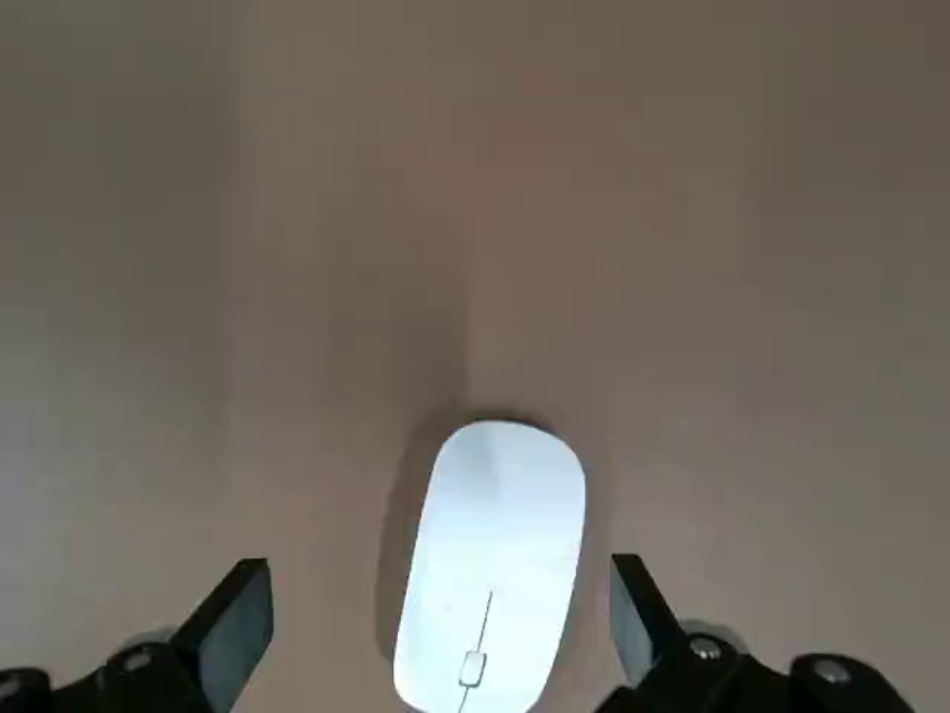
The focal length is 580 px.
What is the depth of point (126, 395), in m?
0.196
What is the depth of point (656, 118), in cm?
20.5
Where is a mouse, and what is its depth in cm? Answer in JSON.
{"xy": [496, 553], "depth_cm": 19.4}
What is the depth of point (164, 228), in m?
0.195
